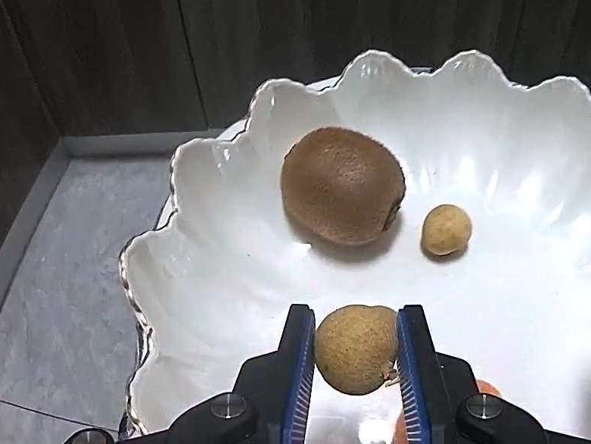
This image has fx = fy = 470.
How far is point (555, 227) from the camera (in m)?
0.26
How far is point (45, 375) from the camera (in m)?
0.66
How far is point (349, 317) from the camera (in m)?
0.11
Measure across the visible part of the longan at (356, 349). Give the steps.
Actual size ≈ 2.3 cm
Edge pixels: (356, 304), (356, 395)
Size in pixels = 395 − 304 = 91 px
